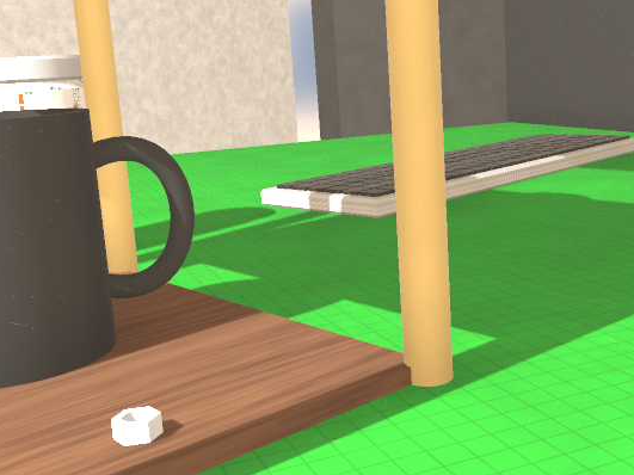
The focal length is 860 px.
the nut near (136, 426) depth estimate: 26.3 cm
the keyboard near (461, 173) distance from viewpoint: 71.3 cm
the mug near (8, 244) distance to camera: 31.5 cm
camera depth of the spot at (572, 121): 122.9 cm
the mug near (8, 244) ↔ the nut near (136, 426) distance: 9.3 cm
